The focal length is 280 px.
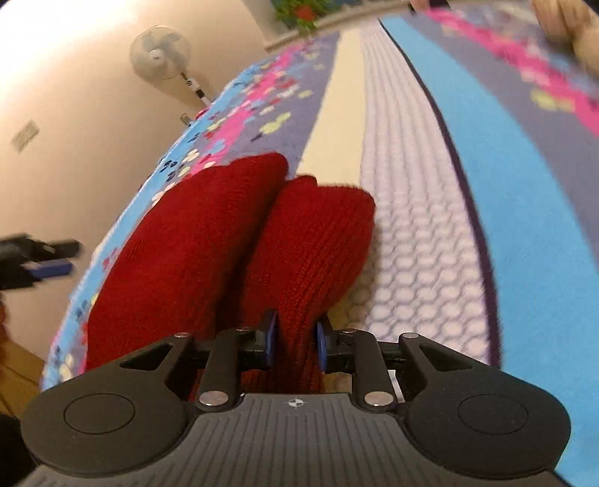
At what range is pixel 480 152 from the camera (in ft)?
0.823

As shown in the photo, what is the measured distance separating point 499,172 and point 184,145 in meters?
0.826

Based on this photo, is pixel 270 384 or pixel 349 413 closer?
pixel 349 413

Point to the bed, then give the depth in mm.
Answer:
(411, 232), 233 mm

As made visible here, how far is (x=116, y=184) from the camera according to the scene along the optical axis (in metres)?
1.403

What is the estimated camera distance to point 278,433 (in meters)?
0.047

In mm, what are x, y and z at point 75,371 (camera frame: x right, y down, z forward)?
(-380, 207, 336)

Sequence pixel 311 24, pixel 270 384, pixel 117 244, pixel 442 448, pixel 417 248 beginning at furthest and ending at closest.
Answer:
pixel 311 24 → pixel 117 244 → pixel 417 248 → pixel 270 384 → pixel 442 448

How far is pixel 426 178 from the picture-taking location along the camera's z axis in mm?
264

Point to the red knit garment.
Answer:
(209,240)

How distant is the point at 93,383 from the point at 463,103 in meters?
0.478

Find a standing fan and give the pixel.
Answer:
[160, 53]

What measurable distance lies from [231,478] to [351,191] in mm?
196

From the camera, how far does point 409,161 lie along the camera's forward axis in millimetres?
293

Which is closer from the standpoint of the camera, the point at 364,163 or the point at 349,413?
the point at 349,413

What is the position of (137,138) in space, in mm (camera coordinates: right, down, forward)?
(-1054, -748, 1540)

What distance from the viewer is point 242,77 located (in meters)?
1.143

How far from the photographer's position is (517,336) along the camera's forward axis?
0.456ft

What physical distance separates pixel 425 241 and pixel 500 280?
0.243 ft

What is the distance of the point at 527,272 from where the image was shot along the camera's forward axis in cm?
15.9
